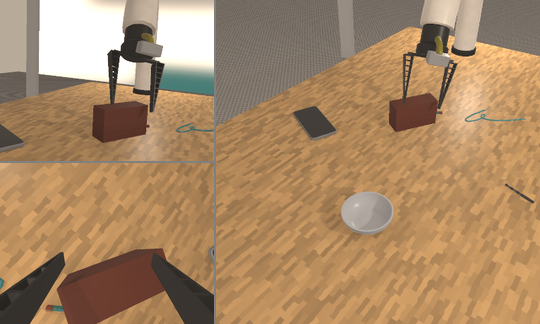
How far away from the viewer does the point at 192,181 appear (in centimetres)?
22.4

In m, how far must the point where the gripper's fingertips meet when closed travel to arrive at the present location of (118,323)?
0.129

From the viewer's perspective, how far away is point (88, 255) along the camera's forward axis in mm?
174

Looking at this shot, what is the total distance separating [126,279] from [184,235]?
0.549 ft

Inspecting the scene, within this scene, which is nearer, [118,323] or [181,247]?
[118,323]

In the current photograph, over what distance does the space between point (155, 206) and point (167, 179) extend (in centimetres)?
6.2

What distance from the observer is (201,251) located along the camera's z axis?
0.215 m

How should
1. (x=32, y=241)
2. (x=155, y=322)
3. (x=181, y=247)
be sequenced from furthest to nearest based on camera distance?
(x=181, y=247) > (x=155, y=322) > (x=32, y=241)

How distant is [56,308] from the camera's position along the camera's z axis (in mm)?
154

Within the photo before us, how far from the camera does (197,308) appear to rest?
53 mm

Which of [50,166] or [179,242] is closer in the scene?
[50,166]

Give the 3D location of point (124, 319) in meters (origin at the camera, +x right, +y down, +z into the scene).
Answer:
(0.028, 0.122, 0.178)

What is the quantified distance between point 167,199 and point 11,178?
0.257m

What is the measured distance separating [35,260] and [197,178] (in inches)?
13.15

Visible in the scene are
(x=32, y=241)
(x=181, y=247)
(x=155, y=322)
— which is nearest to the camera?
(x=32, y=241)

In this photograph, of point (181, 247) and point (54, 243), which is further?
point (181, 247)

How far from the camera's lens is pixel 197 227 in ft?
0.715

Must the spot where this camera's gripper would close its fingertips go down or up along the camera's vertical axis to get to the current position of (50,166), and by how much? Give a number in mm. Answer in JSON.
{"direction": "up", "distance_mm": 135}

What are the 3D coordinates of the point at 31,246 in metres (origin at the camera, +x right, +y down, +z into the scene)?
(-0.108, 0.004, 0.160)

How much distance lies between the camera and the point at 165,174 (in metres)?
0.212

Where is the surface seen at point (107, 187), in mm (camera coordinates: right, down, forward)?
(1, -95, 188)

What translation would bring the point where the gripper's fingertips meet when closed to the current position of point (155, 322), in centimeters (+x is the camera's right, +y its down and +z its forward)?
(8.0, 11.8, 7.7)

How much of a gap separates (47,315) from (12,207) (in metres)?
0.161

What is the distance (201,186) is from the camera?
8.94 inches

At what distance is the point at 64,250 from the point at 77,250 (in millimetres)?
20

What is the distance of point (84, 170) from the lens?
183mm

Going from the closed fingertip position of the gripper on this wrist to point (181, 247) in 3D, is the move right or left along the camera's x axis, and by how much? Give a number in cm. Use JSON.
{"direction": "right", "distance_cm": 13.7}
